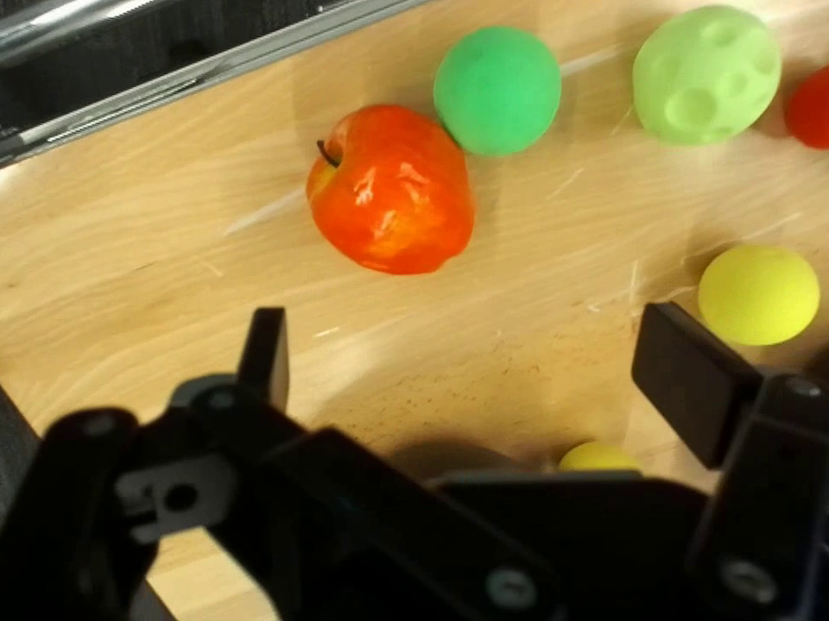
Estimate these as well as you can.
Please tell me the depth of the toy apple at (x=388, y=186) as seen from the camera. 272 millimeters.
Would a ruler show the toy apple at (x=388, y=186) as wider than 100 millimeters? No.
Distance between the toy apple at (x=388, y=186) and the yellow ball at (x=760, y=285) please 225 millimeters.
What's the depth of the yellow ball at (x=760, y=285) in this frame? 349 millimeters.
